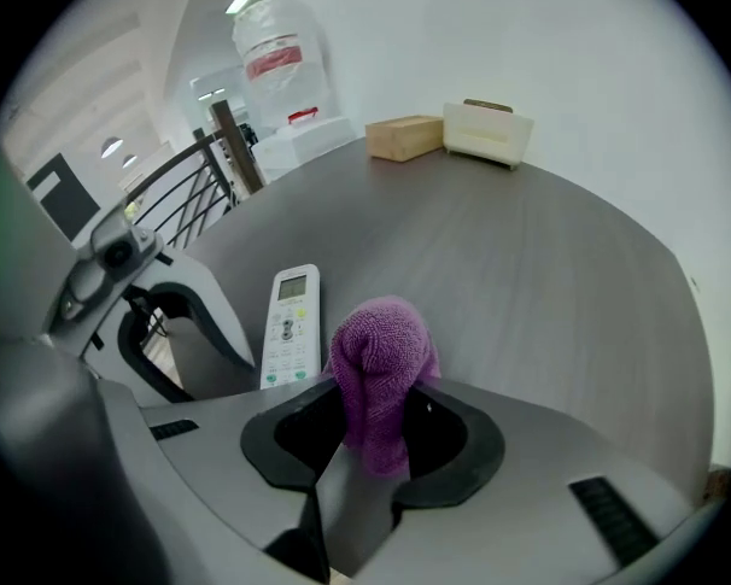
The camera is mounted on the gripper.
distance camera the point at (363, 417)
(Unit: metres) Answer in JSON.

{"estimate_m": 0.089}

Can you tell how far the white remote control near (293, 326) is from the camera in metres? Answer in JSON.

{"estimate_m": 0.148}

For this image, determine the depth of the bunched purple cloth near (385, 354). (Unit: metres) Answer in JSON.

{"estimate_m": 0.081}

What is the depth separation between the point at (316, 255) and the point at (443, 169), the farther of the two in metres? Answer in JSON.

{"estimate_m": 0.100}

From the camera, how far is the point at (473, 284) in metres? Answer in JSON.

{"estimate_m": 0.169}

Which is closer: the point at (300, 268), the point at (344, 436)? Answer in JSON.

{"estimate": "point at (344, 436)"}

